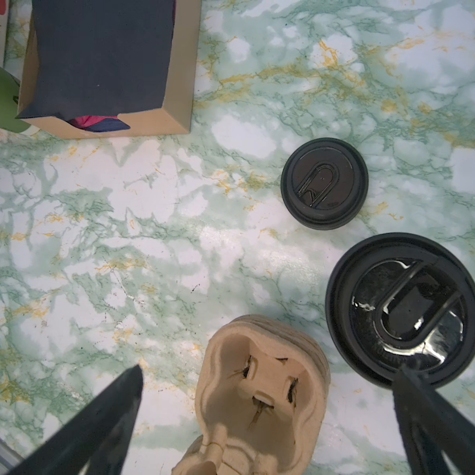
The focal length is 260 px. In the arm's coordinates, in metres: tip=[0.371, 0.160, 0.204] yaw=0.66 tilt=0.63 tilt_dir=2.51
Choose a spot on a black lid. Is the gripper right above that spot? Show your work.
Black lid: at (403, 308)
Spot straight below the gripper: (296, 311)
Offset right in the picture ≈ 0.068 m
Offset up in the picture ≈ 0.019 m
Picture right, in the arm's axes = (cos(yaw), sin(yaw)) = (cos(0.66), sin(0.66)) = (0.790, 0.613)
Picture up, in the arm's axes = (-sin(yaw), cos(yaw)) = (-0.613, 0.790)
Move = offset right × picture right + offset up × picture up = 0.068 × (0.790, 0.613) + 0.019 × (-0.613, 0.790) = (0.042, 0.057) m
Goal = tip + move = (0.371, 0.160) + (0.042, 0.057) = (0.413, 0.217) m
Distance to move = √(0.042² + 0.057²) = 0.071 m
Lined up (within 0.02 m)? 0.071 ≥ 0.02, so no
